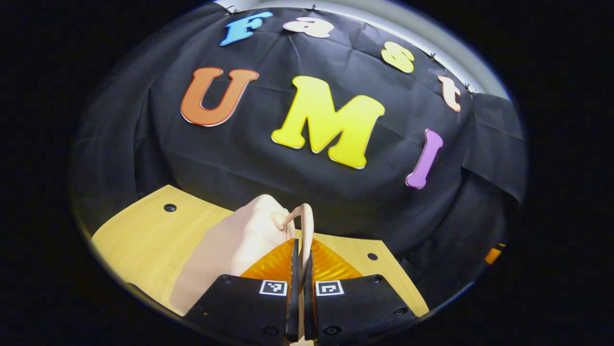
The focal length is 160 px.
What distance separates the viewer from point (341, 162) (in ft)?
1.723

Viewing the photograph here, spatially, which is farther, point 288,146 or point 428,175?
point 428,175

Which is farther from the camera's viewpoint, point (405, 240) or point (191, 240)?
point (405, 240)

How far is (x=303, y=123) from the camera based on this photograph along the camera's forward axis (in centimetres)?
47.5

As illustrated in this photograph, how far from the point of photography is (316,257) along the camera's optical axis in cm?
9.8

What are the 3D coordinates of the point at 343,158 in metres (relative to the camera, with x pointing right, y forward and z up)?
(0.127, 0.521, 0.069)

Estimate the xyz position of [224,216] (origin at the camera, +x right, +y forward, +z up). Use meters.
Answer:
(-0.314, 0.508, -0.176)

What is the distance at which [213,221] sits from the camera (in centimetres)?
45.5

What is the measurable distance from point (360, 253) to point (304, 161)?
472 mm

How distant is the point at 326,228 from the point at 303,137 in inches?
17.28

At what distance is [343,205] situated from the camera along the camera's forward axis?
0.591 meters

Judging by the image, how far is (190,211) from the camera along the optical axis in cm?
43.7

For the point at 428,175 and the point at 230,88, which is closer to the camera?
the point at 230,88

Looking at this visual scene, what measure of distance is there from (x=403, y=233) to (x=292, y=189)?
2.345 feet

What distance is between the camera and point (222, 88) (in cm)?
41.3

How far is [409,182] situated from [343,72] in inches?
23.28

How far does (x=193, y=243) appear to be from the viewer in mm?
317

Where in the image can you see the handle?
(304, 226)
